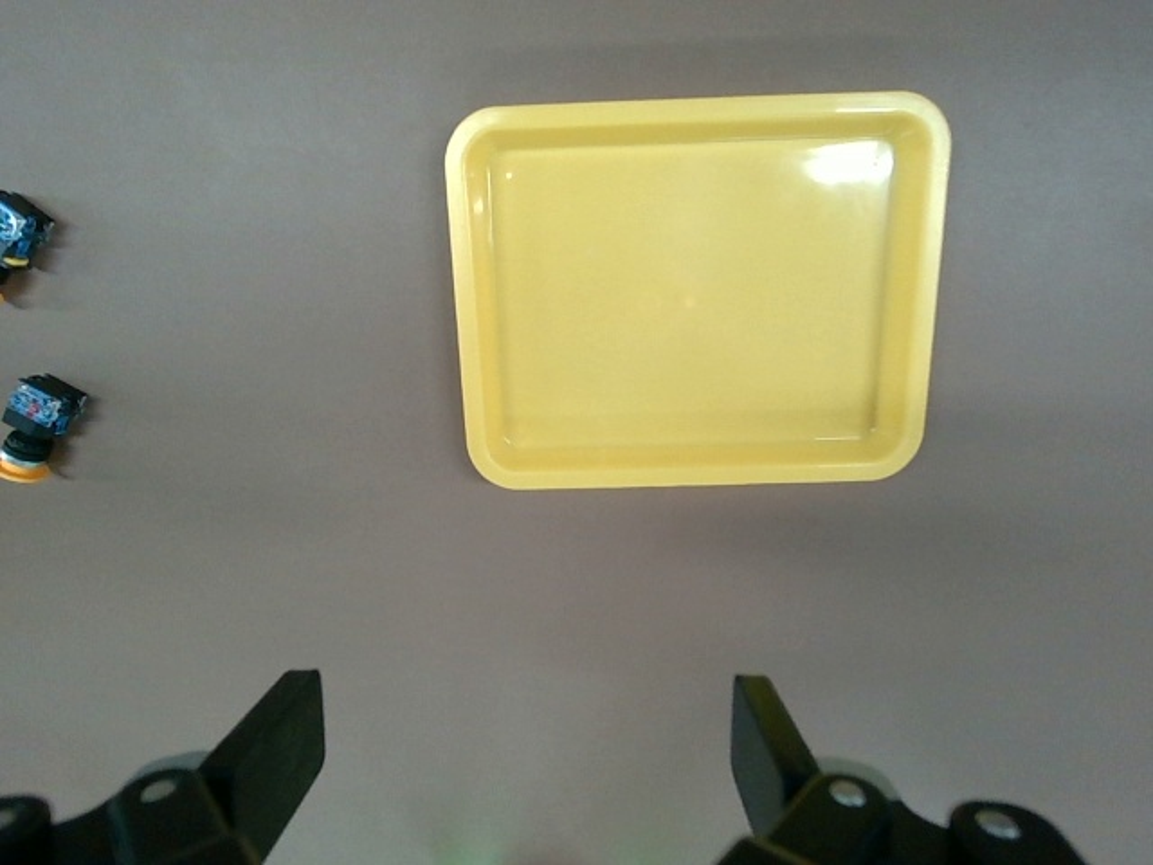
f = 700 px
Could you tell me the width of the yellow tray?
333 millimetres
